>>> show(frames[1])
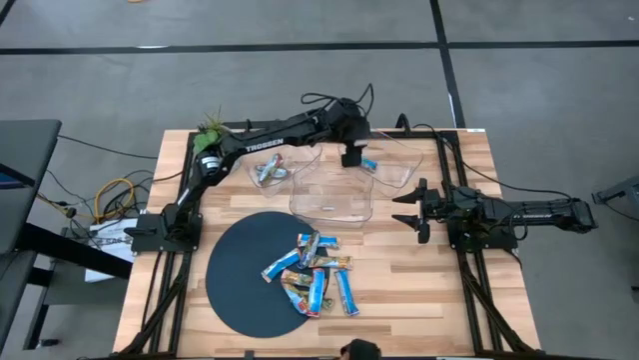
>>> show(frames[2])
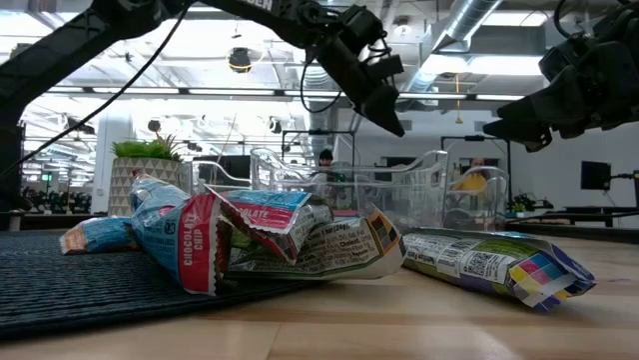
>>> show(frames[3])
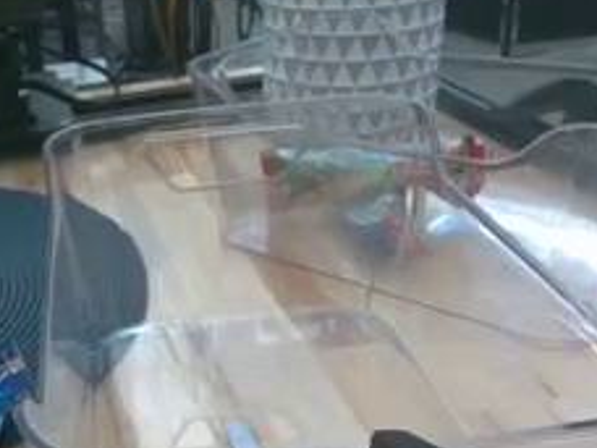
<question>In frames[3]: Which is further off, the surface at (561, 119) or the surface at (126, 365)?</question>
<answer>the surface at (561, 119)</answer>
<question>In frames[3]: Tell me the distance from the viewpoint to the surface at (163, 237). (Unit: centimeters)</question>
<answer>~52.7 cm</answer>
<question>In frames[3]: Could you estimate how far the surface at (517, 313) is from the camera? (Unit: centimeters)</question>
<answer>~45.0 cm</answer>
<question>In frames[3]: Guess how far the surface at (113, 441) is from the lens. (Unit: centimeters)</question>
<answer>~34.5 cm</answer>
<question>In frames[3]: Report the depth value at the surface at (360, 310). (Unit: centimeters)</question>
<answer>~45.7 cm</answer>
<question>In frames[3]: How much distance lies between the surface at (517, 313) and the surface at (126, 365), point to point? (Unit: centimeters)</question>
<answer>~19.4 cm</answer>
